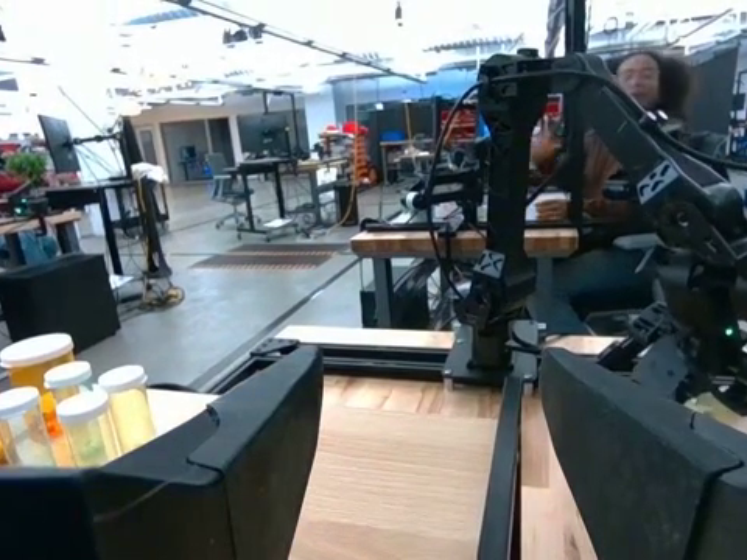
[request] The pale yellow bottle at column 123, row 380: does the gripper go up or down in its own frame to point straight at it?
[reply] down
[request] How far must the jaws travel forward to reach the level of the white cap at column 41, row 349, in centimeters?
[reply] 22.6
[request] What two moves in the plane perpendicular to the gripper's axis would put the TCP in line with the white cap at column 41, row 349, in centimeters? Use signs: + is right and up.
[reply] (-26.7, -11.2)
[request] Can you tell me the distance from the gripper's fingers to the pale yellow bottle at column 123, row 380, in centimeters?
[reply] 27.8
